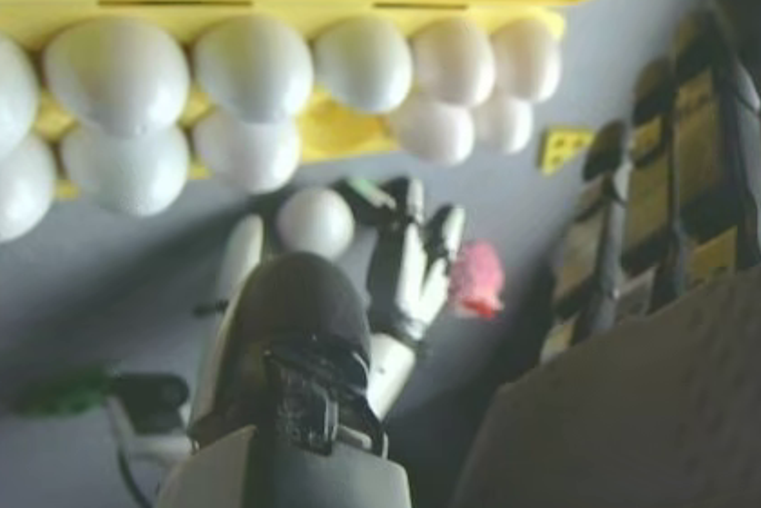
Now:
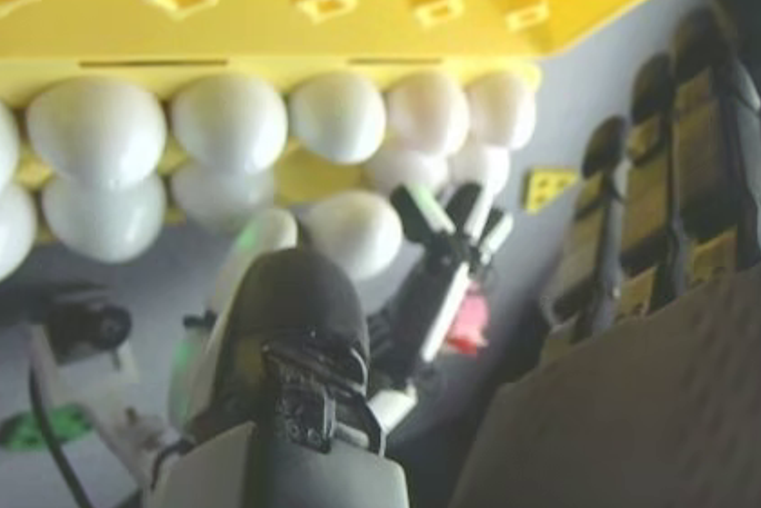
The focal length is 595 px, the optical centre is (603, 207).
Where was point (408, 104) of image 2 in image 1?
[434, 52]
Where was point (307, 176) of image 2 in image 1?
[333, 128]
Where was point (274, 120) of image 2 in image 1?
[301, 67]
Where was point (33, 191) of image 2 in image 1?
[52, 142]
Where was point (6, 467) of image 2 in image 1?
[27, 436]
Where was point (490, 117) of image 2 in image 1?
[515, 67]
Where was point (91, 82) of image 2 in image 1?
[111, 23]
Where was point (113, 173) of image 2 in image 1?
[138, 119]
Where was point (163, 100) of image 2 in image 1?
[185, 45]
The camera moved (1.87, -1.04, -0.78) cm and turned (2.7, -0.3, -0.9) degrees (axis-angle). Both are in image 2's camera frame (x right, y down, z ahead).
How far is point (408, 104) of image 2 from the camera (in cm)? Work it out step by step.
In image 1: (434, 52)
Lens distortion: small
Corrected for the turn = (434, 52) rotated by (-2.7, 0.3, 0.9) degrees = (441, 79)
Disparity in x = 441 - 408 = 33 px
Pixels from centre = 441 - 603 = -162 px
Depth = (focal length * move right - pixels from centre * move ahead) / disparity = (595 * 1.87 - (-162) * (-0.78)) / 33 = (1112.65 - 126.36) / 33 = 986.29 / 33 = 29.9 cm
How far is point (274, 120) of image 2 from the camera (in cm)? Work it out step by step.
In image 1: (301, 67)
Lens distortion: small
Corrected for the turn = (301, 67) rotated by (-2.7, 0.3, 0.9) degrees = (310, 92)
Disparity in x = 310 - 274 = 36 px
Pixels from centre = 310 - 603 = -293 px
Depth = (focal length * move right - pixels from centre * move ahead) / disparity = (595 * 1.87 - (-293) * (-0.78)) / 36 = (1112.65 - 228.54) / 36 = 884.11 / 36 = 24.6 cm
